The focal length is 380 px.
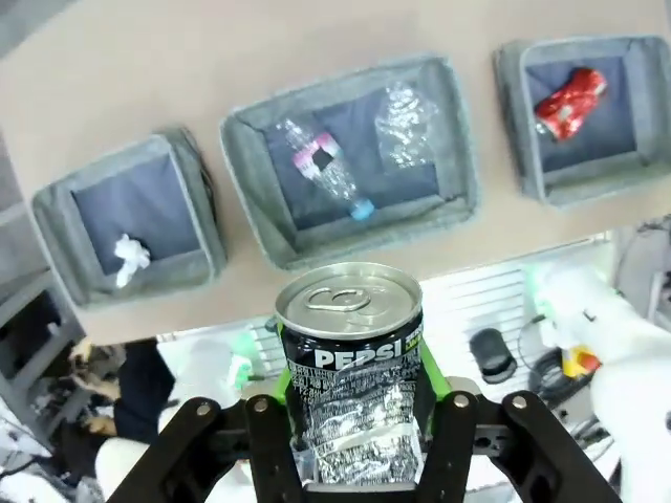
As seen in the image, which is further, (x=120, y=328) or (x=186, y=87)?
(x=120, y=328)

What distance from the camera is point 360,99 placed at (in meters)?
0.47

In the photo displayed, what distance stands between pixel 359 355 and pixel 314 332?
0.050 feet

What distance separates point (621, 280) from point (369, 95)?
1.77 meters

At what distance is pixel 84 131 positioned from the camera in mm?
482

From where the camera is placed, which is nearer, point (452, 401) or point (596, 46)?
point (452, 401)

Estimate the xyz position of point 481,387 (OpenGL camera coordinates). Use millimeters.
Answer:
(348, -319, -853)

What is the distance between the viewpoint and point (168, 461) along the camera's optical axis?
8.4 cm

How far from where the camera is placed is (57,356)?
1.45 meters

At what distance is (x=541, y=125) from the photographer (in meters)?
0.45

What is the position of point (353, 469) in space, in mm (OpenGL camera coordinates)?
(5, -80, -127)

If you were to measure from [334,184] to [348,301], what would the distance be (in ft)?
1.19

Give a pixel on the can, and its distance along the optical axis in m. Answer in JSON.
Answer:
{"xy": [351, 315], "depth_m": 0.118}

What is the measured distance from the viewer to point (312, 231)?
21.28 inches

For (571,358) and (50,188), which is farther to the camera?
(571,358)

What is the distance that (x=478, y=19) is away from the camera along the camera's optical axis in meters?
0.42

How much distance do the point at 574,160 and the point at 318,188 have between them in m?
0.39

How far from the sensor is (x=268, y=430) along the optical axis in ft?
0.31
